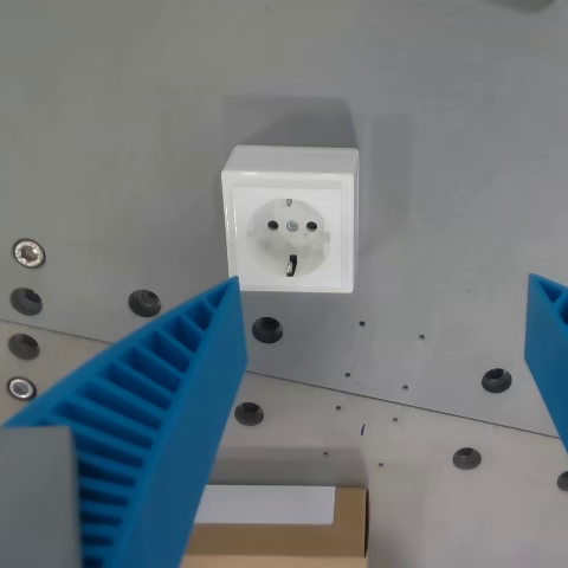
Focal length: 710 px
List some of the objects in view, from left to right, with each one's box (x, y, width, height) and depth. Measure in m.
1. metal screw: [7, 376, 30, 25], 0.432 m
2. metal screw: [14, 239, 31, 30], 0.393 m
3. brown cardboard box: [181, 488, 187, 80], 0.421 m
4. white power socket: [221, 146, 138, 146], 0.351 m

